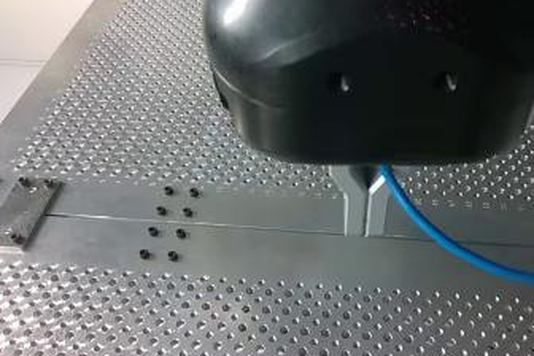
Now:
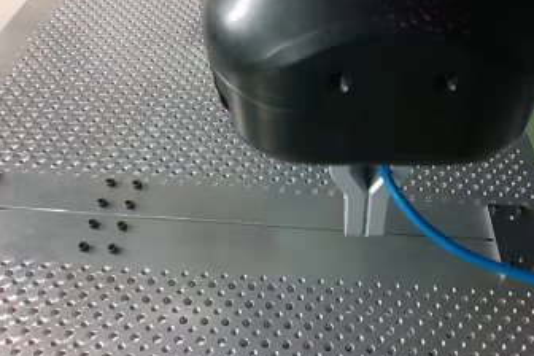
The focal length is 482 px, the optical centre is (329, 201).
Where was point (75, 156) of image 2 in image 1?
[133, 165]
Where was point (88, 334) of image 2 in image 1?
[150, 341]
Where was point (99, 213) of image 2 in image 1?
[158, 221]
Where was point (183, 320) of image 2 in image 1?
[242, 327]
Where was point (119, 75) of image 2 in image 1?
[173, 84]
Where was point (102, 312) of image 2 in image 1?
[163, 318]
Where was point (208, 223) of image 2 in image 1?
[263, 230]
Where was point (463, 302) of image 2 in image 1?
[526, 313]
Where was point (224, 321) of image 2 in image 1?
[282, 330]
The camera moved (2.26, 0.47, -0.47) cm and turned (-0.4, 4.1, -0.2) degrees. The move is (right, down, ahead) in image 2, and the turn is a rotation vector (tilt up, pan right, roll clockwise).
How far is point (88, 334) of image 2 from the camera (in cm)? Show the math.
Same point in image 1: (150, 341)
Lens distortion: small
Without the rotation = (150, 341) rotated by (0.4, -4.1, 0.2) degrees = (110, 341)
Shift in x = 110 − 88 = 22 px
Pixels from centre = 110 − 329 = -219 px
Depth = (focal length × move right − pixels from centre × move ahead) / shift = (482 × 2.26 − (-219) × (-0.47)) / 22 = (1089.32 − 102.93) / 22 = 986.39 / 22 = 44.8 cm
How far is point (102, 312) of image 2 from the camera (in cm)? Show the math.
Same point in image 1: (163, 318)
Lens distortion: small
Without the rotation = (163, 318) rotated by (0.4, -4.1, 0.2) degrees = (123, 317)
Shift in x = 123 − 102 = 21 px
Pixels from centre = 123 − 329 = -206 px
Depth = (focal length × move right − pixels from centre × move ahead) / shift = (482 × 2.26 − (-206) × (-0.47)) / 21 = (1089.32 − 96.82) / 21 = 992.5 / 21 = 47.3 cm
